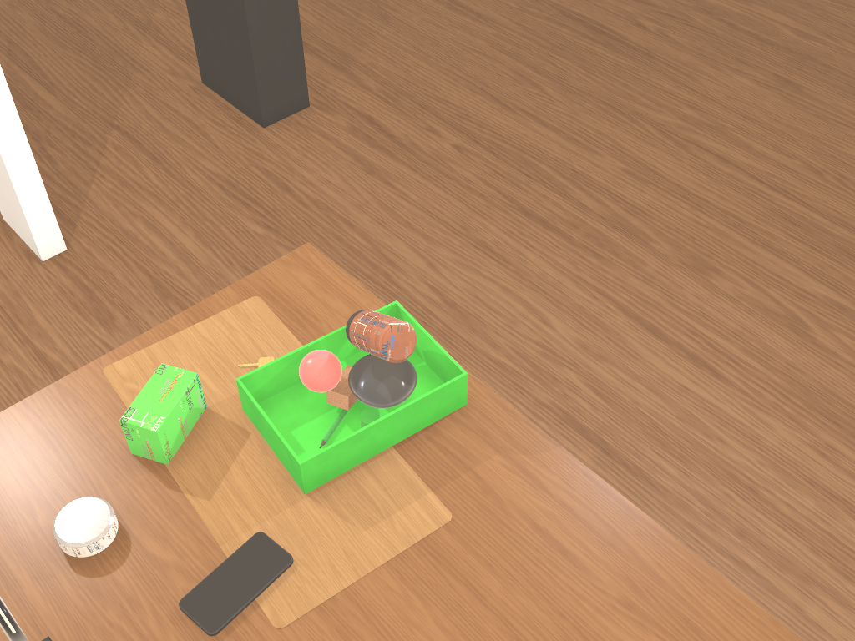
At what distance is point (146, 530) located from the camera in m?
1.428

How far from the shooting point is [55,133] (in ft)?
10.697

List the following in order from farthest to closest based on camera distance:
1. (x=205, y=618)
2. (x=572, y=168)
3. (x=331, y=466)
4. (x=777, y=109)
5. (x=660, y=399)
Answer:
(x=777, y=109)
(x=572, y=168)
(x=660, y=399)
(x=331, y=466)
(x=205, y=618)

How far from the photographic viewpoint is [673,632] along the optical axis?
1.309 metres

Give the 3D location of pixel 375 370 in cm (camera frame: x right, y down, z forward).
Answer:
(-8.4, 8.0, 158.4)

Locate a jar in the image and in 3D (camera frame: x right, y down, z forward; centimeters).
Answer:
[381,335], at (-6.9, 2.3, 148.5)

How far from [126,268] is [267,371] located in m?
1.395

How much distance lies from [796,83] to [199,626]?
2.915 m

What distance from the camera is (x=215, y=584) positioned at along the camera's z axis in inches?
53.35

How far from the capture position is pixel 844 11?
377.2cm

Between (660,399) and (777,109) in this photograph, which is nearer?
(660,399)

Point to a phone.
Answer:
(235, 583)

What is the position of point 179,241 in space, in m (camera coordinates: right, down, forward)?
(-0.722, -0.230, 2.872)

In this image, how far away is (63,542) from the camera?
1.378 m

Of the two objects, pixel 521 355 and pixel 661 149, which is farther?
pixel 661 149

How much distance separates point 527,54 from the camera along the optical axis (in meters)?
3.577

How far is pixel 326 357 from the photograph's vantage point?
1515 mm

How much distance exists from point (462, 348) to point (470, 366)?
67mm

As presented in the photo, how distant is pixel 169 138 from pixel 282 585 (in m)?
2.202
